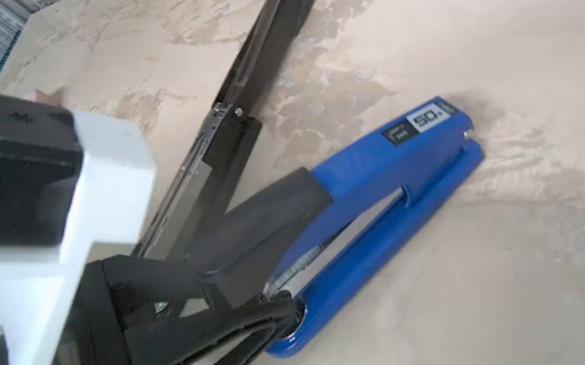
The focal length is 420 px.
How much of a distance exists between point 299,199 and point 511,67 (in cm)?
14.9

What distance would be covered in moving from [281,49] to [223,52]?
80 millimetres

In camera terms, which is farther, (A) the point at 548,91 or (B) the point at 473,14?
(B) the point at 473,14

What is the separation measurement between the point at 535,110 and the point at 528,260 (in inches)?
3.04

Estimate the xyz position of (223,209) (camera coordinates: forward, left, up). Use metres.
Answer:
(0.306, 0.048, -0.018)

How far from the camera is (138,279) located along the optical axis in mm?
182

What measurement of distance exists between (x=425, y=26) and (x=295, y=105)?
0.343ft

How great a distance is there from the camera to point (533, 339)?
173 mm

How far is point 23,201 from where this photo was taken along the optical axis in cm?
11.2

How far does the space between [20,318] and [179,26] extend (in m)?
0.372

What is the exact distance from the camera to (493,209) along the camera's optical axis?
20.4cm

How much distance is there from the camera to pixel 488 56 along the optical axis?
240 millimetres

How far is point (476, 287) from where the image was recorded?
19.4 centimetres

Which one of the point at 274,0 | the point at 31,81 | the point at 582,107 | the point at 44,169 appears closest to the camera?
the point at 44,169

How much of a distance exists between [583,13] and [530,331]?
0.166 metres

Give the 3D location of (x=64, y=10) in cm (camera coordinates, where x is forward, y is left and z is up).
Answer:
(65.5, 33.4, 23.9)

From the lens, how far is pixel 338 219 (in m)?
0.185

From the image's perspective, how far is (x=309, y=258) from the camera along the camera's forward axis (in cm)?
20.2

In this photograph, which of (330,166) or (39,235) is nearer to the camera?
(39,235)

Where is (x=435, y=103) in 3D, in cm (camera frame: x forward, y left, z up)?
(20.7, -7.3, 3.8)

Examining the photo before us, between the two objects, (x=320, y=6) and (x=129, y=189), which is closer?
(x=129, y=189)

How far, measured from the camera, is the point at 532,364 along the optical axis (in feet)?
0.559

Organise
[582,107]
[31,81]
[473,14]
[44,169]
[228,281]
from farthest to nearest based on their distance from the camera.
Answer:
[31,81] > [473,14] > [582,107] > [228,281] > [44,169]
